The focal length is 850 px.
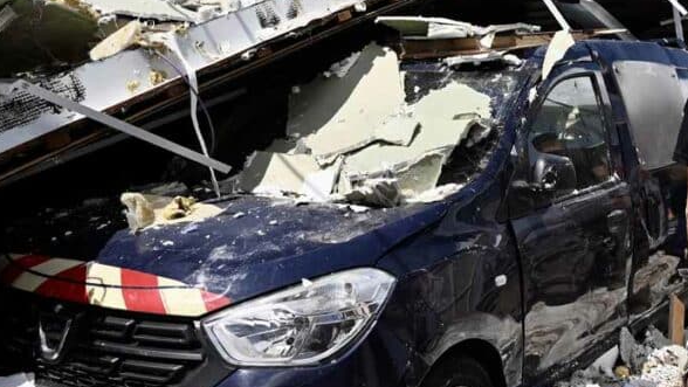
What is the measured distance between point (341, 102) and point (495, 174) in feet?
3.33

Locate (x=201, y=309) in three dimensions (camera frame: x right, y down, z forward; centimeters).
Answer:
(-43, 35, 259)

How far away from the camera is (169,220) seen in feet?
10.4

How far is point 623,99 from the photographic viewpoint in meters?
4.22

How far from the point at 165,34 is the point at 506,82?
4.78 ft

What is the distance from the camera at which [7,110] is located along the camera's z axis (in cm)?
291

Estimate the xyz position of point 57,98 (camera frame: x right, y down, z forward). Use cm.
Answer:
(-100, -33, 297)

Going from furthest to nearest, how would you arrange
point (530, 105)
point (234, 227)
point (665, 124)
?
point (665, 124) > point (530, 105) > point (234, 227)

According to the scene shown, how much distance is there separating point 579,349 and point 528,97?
3.88 ft

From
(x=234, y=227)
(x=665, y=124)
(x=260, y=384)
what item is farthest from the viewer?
(x=665, y=124)

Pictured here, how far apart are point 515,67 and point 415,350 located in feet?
5.15

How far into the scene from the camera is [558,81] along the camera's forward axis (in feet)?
12.5

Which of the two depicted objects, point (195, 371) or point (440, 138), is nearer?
point (195, 371)

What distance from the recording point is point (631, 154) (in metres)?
4.18

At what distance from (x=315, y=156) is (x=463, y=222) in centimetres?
85

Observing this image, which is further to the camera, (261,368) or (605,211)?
(605,211)

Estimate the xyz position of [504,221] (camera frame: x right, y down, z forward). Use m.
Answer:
(0.62, 0.11, 3.29)

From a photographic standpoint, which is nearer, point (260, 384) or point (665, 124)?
point (260, 384)

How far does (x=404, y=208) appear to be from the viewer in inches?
121

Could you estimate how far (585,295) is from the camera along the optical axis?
12.4ft

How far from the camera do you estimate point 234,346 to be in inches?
101

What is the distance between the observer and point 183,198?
336cm

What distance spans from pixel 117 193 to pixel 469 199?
1548mm
